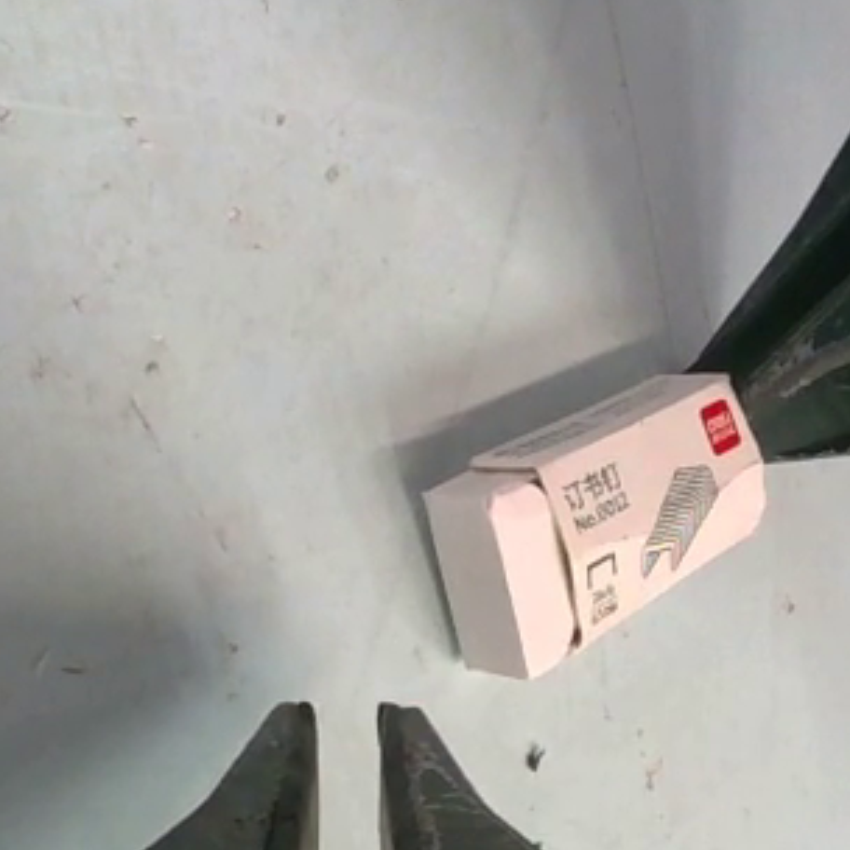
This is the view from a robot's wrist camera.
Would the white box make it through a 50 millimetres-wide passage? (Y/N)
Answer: Y
